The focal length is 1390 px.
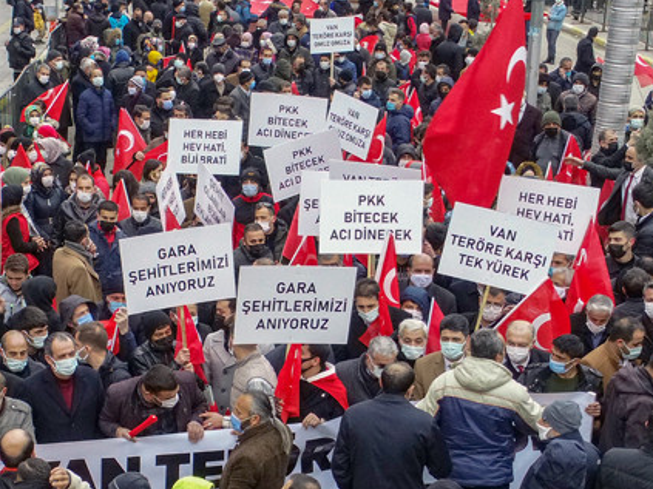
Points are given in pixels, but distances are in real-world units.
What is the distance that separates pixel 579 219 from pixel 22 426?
475 cm

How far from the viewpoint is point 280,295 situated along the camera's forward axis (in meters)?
8.32

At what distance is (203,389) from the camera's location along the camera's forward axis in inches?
340

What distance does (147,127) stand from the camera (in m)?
15.7

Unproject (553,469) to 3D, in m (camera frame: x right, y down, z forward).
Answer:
(1.01, 1.00, 6.21)

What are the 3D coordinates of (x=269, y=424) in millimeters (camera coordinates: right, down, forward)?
(-298, 942, 7227)

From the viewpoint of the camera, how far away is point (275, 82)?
16.6m

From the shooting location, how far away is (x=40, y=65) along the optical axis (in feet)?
59.2

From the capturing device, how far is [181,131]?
42.1 ft

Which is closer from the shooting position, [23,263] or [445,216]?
[23,263]

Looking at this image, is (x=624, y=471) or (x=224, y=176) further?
(x=224, y=176)

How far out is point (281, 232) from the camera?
12252 mm

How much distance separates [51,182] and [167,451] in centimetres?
505

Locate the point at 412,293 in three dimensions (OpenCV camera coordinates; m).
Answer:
(0.61, 0.35, 9.80)

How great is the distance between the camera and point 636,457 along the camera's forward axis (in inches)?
271

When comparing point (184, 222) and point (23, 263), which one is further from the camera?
point (184, 222)

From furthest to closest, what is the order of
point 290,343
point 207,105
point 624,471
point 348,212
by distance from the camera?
point 207,105, point 348,212, point 290,343, point 624,471

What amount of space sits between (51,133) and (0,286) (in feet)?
16.8

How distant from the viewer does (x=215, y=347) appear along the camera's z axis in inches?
348

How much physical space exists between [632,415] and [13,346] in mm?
3593

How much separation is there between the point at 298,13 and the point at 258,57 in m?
3.81

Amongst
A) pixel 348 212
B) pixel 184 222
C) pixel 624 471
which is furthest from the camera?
pixel 184 222

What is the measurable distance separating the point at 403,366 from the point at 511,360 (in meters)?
1.50
